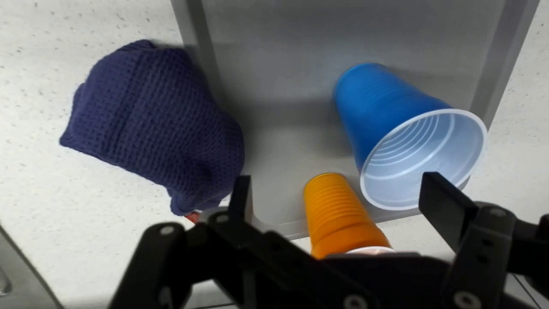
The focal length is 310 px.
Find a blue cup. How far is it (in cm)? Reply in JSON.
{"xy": [414, 136], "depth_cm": 26.8}
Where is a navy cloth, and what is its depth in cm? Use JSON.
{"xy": [149, 123], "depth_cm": 21.6}
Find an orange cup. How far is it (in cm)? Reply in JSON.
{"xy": [344, 231], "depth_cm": 30.3}
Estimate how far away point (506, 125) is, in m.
0.38
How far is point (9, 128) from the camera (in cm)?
28.8
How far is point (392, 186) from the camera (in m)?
0.27
